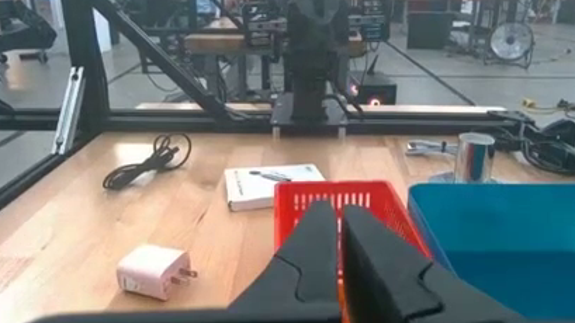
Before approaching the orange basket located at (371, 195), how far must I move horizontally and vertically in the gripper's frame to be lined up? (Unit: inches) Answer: It's 2.2 inches right and 5.3 inches down.
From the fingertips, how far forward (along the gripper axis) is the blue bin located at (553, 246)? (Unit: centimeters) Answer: Around 28.5 centimeters to go.
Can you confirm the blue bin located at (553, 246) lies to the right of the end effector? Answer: Yes
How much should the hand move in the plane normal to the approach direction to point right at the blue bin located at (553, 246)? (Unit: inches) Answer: Go 9.0 inches right and 6.9 inches down.
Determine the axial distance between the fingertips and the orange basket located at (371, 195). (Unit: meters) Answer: Still 0.316 meters.
